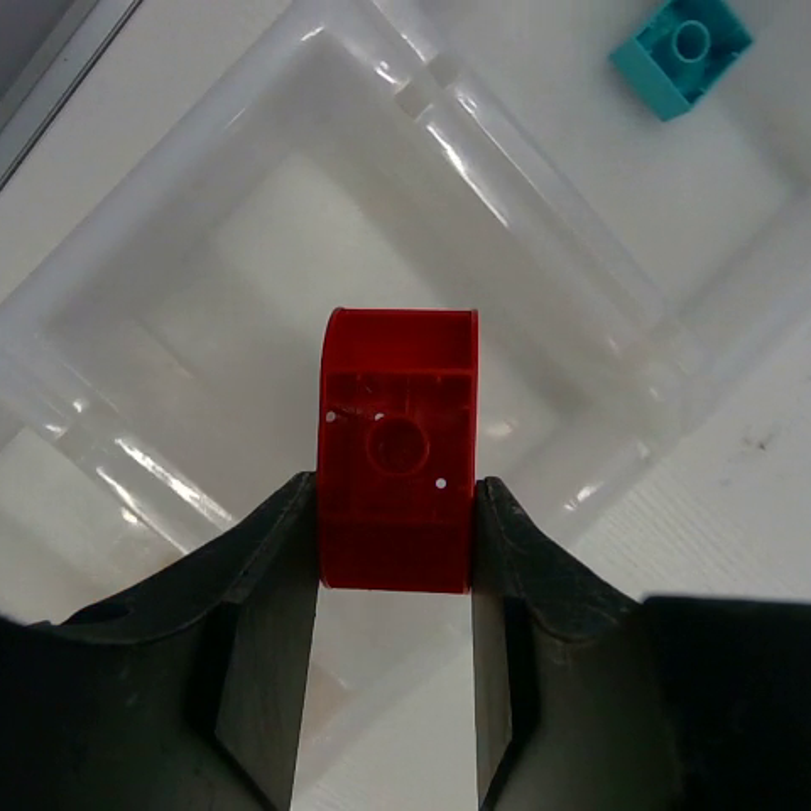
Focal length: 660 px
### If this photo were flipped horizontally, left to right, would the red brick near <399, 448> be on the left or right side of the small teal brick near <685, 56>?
Right

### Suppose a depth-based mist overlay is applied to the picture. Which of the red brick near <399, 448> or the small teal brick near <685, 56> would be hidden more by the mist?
The small teal brick

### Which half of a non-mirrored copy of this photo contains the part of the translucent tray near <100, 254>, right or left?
Left

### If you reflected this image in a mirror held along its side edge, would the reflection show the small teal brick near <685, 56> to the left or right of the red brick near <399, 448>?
Left

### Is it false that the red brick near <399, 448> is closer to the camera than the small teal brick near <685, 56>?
No

